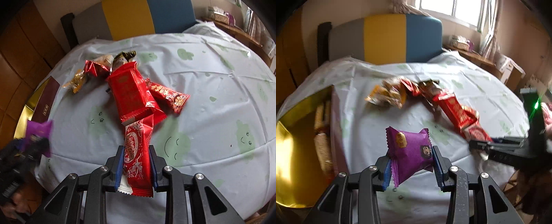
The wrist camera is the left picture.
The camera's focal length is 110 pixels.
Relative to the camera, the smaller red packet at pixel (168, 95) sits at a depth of 0.141m.
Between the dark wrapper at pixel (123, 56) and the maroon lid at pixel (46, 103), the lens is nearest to the dark wrapper.
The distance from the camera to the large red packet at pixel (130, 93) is 0.143m.
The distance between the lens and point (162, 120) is 0.140m.
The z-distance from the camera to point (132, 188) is 0.087m.
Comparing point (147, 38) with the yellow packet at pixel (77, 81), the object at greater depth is point (147, 38).
